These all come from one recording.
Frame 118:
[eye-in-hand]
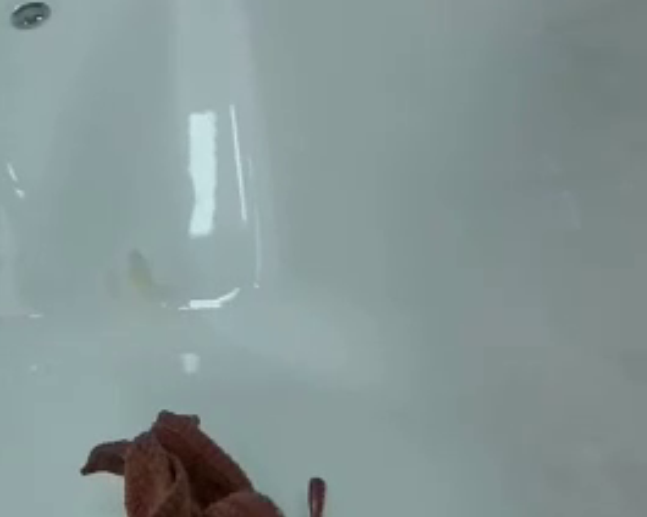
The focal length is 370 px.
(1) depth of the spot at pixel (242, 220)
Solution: 45.6cm
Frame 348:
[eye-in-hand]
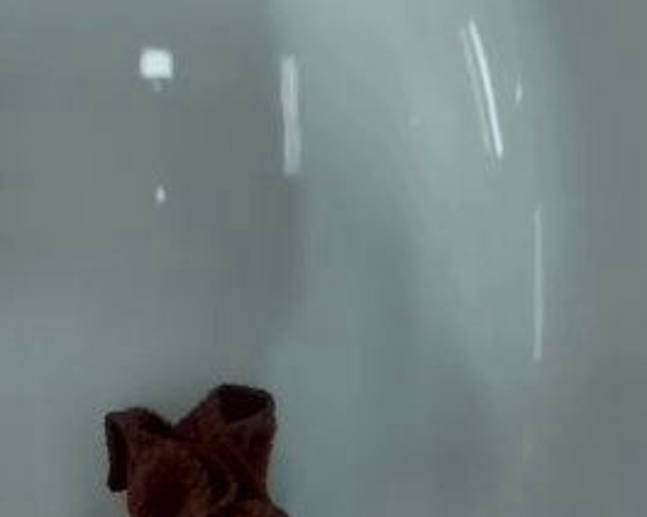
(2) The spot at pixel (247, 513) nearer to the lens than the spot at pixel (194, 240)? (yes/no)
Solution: yes
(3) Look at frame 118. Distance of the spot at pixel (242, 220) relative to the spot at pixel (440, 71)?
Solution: 32.8cm
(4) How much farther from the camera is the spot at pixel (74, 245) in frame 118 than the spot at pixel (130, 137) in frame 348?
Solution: 28.8cm
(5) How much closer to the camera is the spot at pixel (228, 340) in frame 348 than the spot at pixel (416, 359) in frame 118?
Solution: 27.1cm
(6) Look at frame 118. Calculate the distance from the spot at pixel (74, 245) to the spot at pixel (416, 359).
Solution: 40.5cm
